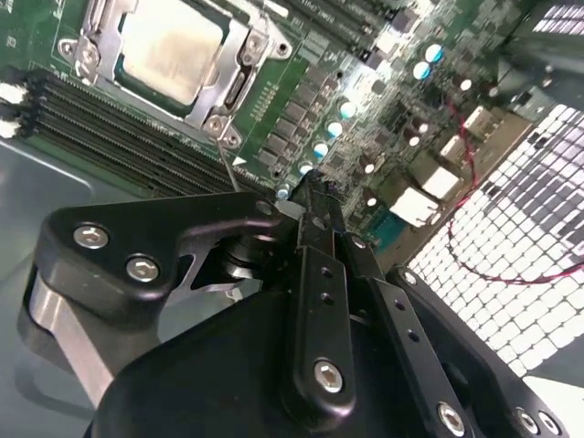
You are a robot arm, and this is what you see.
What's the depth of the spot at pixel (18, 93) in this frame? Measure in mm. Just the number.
177
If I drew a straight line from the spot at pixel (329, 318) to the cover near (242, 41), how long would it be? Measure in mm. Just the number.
150
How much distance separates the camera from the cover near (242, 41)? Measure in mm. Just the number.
176
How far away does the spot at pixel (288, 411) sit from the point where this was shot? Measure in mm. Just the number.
60
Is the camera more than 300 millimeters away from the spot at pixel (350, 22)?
No
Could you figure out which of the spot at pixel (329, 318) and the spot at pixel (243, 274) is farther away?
spot at pixel (243, 274)
